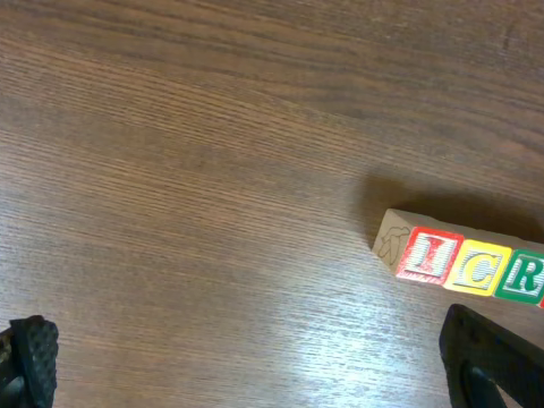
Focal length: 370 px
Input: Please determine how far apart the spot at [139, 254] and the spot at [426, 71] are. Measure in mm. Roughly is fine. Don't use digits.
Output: one hundred eighty-seven millimetres
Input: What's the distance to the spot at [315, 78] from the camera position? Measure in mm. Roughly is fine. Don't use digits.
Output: one hundred ninety-five millimetres
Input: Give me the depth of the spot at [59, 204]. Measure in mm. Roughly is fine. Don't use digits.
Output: one hundred eighty-eight millimetres
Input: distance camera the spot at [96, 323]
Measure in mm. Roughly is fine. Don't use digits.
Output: two hundred thirteen millimetres
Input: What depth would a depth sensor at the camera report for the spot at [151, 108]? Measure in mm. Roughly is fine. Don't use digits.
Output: one hundred eighty-four millimetres
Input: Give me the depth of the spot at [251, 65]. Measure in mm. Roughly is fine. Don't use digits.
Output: one hundred eighty-seven millimetres
